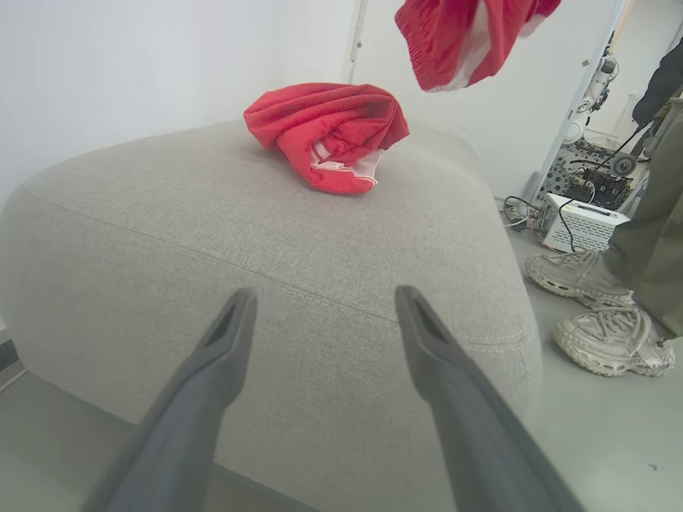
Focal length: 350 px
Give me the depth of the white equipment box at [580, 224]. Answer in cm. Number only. 131.2
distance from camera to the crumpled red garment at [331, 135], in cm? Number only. 38.5
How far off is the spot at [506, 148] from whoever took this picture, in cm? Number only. 156.1
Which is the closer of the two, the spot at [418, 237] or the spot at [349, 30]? spot at [418, 237]
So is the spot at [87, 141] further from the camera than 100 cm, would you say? no
